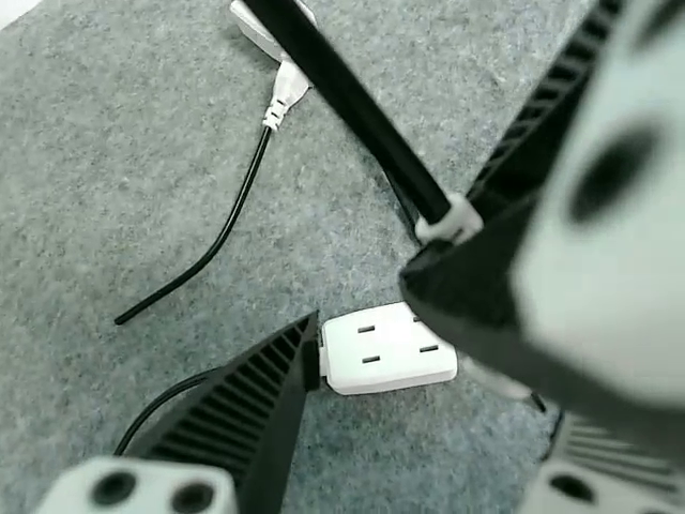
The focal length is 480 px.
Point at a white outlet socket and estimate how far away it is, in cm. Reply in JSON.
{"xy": [385, 351], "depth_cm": 18.1}
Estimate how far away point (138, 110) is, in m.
0.289
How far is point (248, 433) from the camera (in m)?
0.089
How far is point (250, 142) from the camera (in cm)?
25.9
